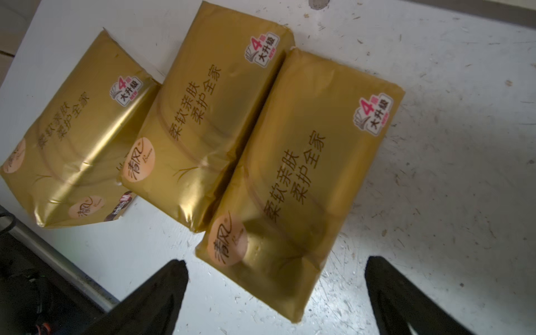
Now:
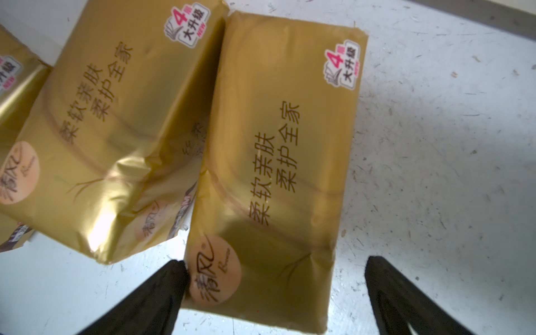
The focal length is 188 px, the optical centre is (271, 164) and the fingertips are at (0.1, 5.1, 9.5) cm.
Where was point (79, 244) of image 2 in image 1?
[178, 215]
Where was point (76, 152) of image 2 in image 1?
[180, 146]
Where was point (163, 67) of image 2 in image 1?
[242, 83]
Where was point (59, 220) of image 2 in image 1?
[166, 195]
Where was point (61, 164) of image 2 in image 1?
[170, 155]
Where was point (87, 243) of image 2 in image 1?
[184, 214]
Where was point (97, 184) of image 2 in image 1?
[193, 171]
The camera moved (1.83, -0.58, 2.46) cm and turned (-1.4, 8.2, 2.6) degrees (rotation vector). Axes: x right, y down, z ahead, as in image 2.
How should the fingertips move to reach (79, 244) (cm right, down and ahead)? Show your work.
Same point in image 1: (178, 215)
Lens distortion: small
With the camera's turn undone = (178, 215) rotated by (1.4, -8.2, -2.6) degrees = (145, 219)
Parallax in x = 145 − 79 = 66 px
Pixels from centre = 145 − 271 = -126 px
Depth = (focal length × move right − pixels from centre × move ahead) / parallax = (188 × 1.83 − (-126) × 2.46) / 66 = (344.04 − (-309.96)) / 66 = 654 / 66 = 9.9 cm
Right of the camera ≈ -10.2 cm
Down from the camera ≈ 4.0 cm
Offset = (right, down, depth) − fingertips = (-10.2, 4.0, 9.9) − (0.1, 5.1, 9.5) = (-10.3, -1.1, 0.4) cm
Would closing now pinch that exact spot? no
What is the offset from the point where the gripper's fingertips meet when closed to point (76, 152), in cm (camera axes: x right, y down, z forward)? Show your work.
Same point in image 1: (180, 146)
Lens distortion: small
With the camera's turn undone = (180, 146) rotated by (1.4, -8.2, -2.6) degrees = (143, 145)
Parallax in x = 143 − 76 = 67 px
Pixels from centre = 143 − 271 = -128 px
Depth = (focal length × move right − pixels from centre × move ahead) / parallax = (188 × 1.83 − (-128) × 2.46) / 67 = (344.04 − (-314.88)) / 67 = 658.92 / 67 = 9.8 cm
Right of the camera = (x − centre x) × depth / focal length = (76 − 271) × 9.8 / 188 = -10.2 cm
Down from the camera = (y − centre y) × depth / focal length = (152 − 164) × 9.8 / 188 = -0.6 cm
Offset = (right, down, depth) − fingertips = (-10.2, -0.6, 9.8) − (0.1, 5.1, 9.5) = (-10.3, -5.7, 0.3) cm
Would closing now pinch that exact spot? no
